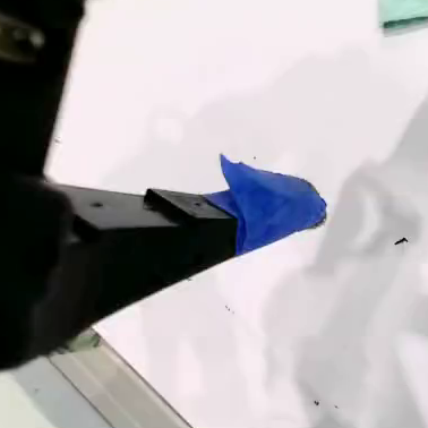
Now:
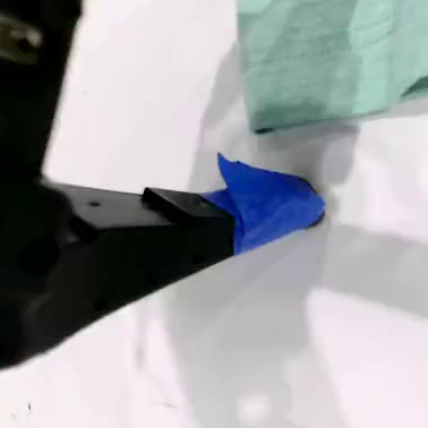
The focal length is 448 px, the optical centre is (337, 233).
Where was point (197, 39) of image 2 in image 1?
out of view
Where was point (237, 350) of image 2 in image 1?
[341, 198]
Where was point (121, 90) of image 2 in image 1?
[267, 17]
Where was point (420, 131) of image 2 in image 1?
out of view
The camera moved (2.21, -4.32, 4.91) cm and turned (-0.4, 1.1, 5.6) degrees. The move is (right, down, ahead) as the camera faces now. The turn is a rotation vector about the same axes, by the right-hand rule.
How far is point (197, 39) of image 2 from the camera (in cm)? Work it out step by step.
Same point in image 1: out of view, so can't triangulate
Depth by eye ≈ 10.9 cm
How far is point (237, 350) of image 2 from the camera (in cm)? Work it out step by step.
Same point in image 1: (341, 198)
Lens distortion: small
With the camera's turn undone = (341, 198) rotated by (0.4, -1.1, -5.6) degrees = (329, 195)
Shift in y = 195 - 350 = -155 px
Pixels from centre = 195 - 233 = -38 px
Depth = (focal length * move down - pixels from centre * move ahead) / shift = (448 * (-4.32) - (-38) * 4.91) / (-155) = (-1935.36 - (-186.58)) / (-155) = -1748.78 / (-155) = 11.3 cm
